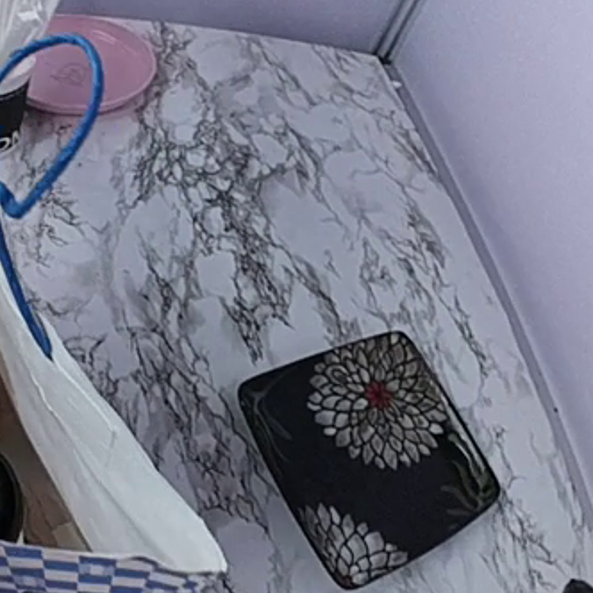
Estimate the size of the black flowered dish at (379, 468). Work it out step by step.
Physical size ≈ 19.4 cm
Opposite edges: (313, 356), (426, 550)
Apparent size = √((426 − 313)² + (550 − 356)²) = 225 px
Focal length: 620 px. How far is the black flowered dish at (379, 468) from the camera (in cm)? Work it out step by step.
Depth = focal length × physical size ÷ apparent size = 620 × 19.4 ÷ 225 = 53.5 cm
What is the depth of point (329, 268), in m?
0.637
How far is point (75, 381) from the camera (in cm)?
19.8
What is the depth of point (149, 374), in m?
0.501
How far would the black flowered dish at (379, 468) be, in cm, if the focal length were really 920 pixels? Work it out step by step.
Depth = focal length × physical size ÷ apparent size = 920 × 19.4 ÷ 225 = 79.3 cm
